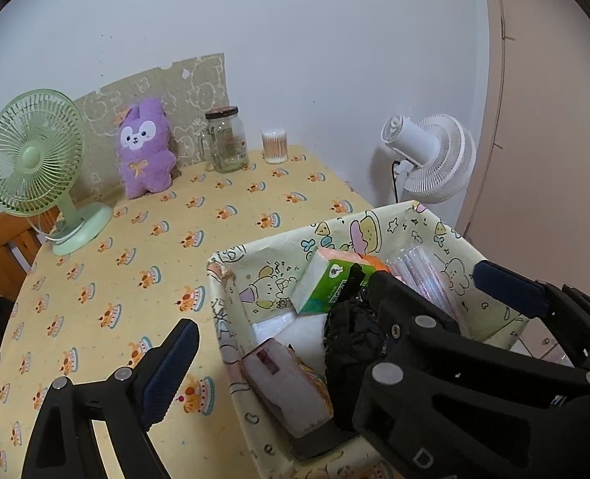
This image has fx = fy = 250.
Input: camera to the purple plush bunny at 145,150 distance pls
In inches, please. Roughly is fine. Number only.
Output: 18
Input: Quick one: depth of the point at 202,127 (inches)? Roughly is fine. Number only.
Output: 22
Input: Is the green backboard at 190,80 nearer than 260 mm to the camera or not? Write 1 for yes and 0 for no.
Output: 0
